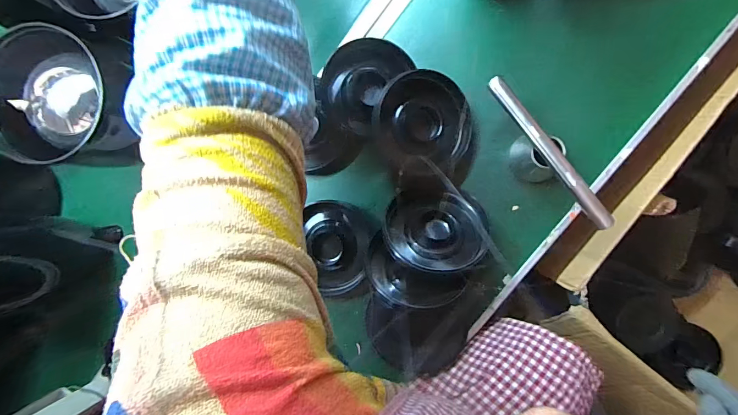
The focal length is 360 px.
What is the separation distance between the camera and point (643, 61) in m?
0.45

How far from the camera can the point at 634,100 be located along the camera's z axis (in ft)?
1.47

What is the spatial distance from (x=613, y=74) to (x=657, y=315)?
0.46 m

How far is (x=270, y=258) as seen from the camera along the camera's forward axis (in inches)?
8.07

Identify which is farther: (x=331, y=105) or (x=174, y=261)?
(x=331, y=105)

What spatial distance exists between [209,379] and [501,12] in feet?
1.65

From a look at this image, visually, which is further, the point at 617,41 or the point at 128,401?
the point at 617,41

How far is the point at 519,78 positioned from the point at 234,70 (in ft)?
1.24

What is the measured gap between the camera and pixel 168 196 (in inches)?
8.15

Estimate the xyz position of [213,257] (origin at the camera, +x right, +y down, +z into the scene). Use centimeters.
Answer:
(-8.1, 2.6, 19.0)

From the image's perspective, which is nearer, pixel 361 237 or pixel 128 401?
pixel 128 401

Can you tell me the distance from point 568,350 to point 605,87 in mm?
325

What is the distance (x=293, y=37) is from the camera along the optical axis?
271 millimetres

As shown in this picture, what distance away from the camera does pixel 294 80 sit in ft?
0.86

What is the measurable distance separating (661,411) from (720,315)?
0.46 metres

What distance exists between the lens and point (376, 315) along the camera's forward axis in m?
0.45

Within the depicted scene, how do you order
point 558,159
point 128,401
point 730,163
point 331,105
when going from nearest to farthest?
point 128,401
point 558,159
point 331,105
point 730,163

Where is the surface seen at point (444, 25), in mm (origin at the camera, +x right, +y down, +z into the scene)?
(98, -237, 474)

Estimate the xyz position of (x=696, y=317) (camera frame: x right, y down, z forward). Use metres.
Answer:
(0.709, 0.239, 0.790)

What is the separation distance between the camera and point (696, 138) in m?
0.46

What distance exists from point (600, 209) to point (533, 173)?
0.09m

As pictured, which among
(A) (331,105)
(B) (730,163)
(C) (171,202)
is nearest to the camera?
(C) (171,202)

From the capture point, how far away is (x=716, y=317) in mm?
778
